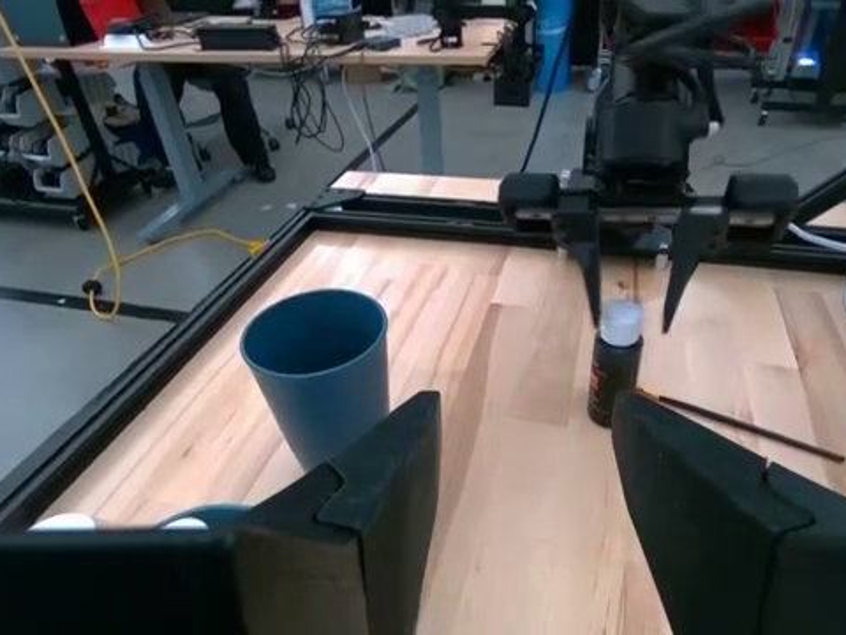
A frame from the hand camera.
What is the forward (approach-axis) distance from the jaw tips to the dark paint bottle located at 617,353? about 26.5 cm
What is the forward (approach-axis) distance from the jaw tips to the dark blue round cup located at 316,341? about 25.2 cm
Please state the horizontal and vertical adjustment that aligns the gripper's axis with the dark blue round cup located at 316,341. 11.8 cm left, 8.5 cm down
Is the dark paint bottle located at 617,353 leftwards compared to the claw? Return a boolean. false
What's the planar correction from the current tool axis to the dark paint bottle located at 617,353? 8.4 cm right, 9.8 cm down
